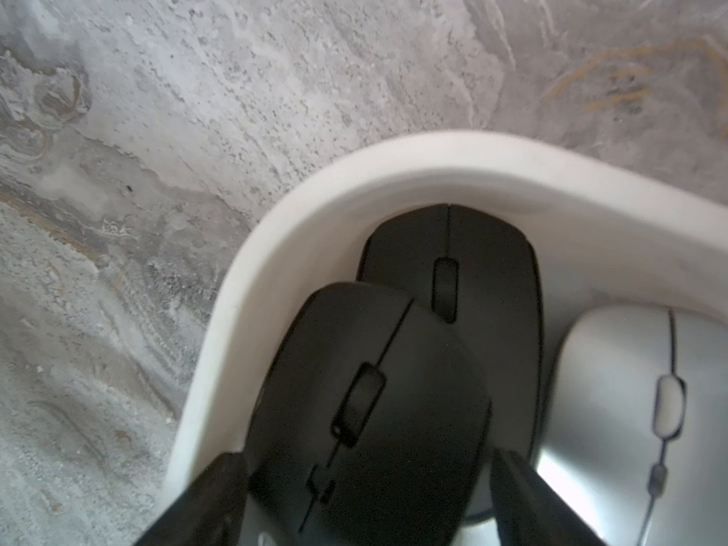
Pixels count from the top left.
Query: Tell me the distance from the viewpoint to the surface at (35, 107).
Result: 15.4 cm
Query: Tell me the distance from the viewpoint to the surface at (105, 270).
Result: 15.9 cm
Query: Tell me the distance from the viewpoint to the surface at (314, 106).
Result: 12.9 cm
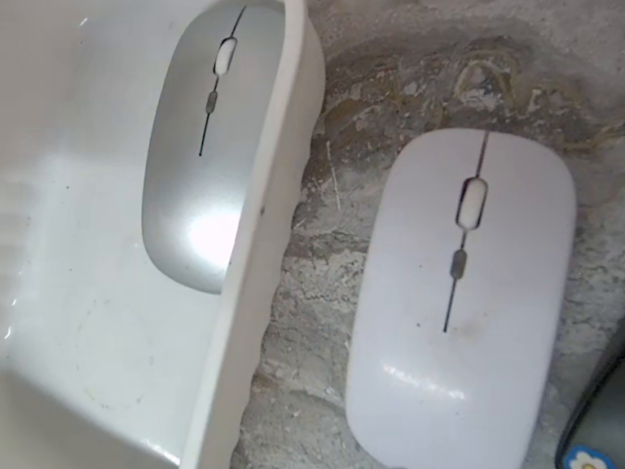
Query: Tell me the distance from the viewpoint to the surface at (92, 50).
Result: 25.6 cm
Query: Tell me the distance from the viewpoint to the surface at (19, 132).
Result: 24.7 cm
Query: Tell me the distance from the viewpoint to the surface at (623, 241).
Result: 19.7 cm
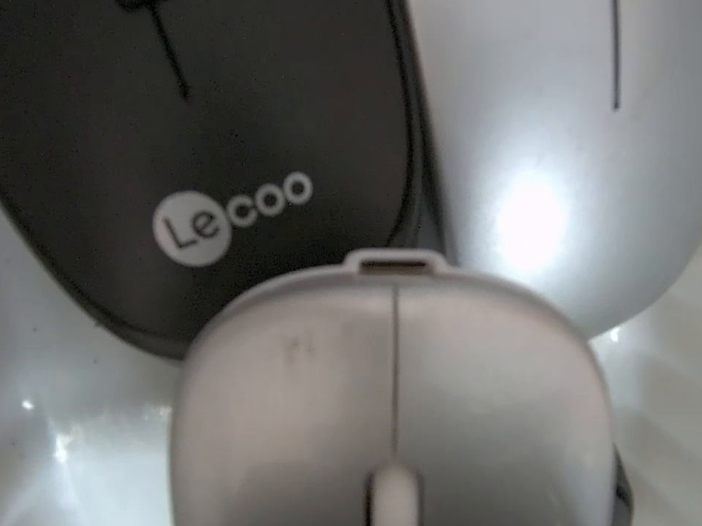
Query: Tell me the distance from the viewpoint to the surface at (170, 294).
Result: 6.8 cm
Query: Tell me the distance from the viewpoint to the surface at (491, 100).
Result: 7.3 cm
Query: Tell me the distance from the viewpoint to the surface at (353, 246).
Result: 7.1 cm
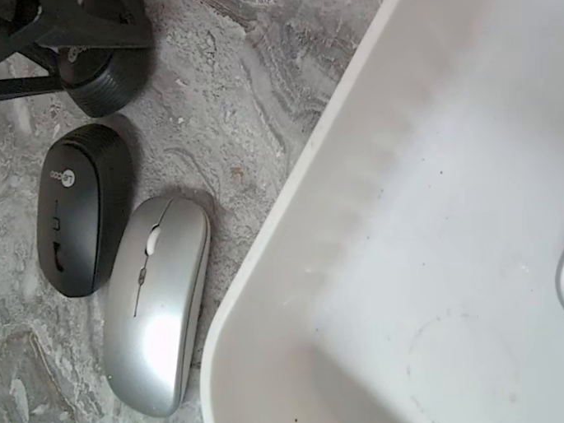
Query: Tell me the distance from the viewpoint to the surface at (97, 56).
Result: 32.4 cm
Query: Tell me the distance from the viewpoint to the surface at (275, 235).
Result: 21.1 cm
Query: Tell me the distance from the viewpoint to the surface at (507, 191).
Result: 22.6 cm
